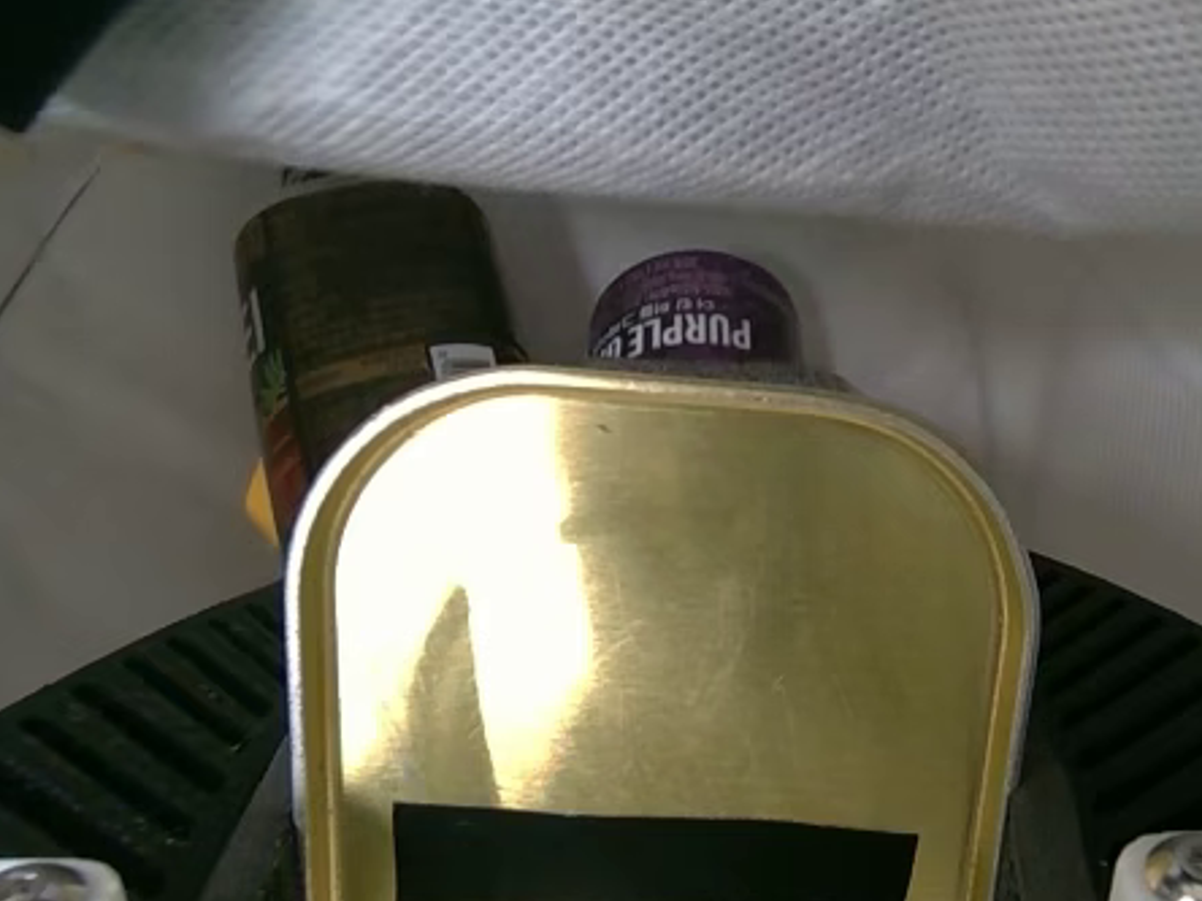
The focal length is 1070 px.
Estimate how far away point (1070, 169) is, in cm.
9.4
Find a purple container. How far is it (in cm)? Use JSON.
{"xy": [697, 307], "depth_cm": 25.3}
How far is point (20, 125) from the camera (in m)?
0.077
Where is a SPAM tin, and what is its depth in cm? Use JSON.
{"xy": [670, 504], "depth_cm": 8.0}
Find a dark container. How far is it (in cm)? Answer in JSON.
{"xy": [372, 296], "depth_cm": 24.4}
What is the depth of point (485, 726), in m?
0.081
